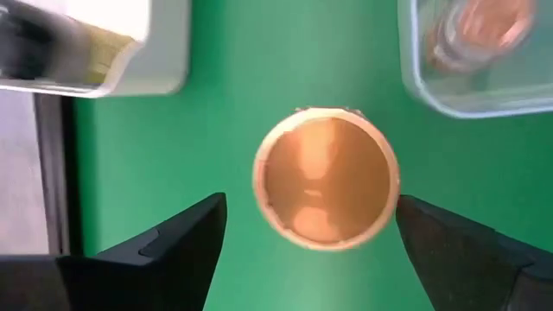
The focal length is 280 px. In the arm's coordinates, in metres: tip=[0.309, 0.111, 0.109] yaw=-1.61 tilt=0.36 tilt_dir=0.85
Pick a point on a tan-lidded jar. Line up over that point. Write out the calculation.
Tan-lidded jar: at (327, 168)
Going straight down, the gripper lands at: (308, 201)
Error right in the image ≈ 0.007 m
Error up in the image ≈ 0.013 m
Image right, in the arm's axes = (cos(yaw), sin(yaw)) = (cos(-1.61), sin(-1.61)) = (-0.039, -0.999)
Image up, in the arm's axes = (-sin(yaw), cos(yaw)) = (0.999, -0.039)
Move = error right × image right + error up × image up = 0.007 × (-0.039, -0.999) + 0.013 × (0.999, -0.039) = (0.013, -0.007) m
Goal = tip + move = (0.309, 0.111) + (0.013, -0.007) = (0.322, 0.104) m
Length of the move = √(0.013² + (-0.007)²) = 0.015 m
Lined up to begin with (within 0.02 m)? 0.015 < 0.02, so yes
